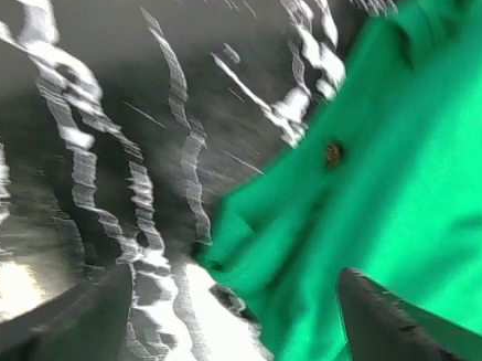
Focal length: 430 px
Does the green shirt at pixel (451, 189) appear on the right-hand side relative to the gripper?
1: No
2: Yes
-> 2
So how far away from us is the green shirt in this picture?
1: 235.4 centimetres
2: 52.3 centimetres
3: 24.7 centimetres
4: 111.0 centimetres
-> 3
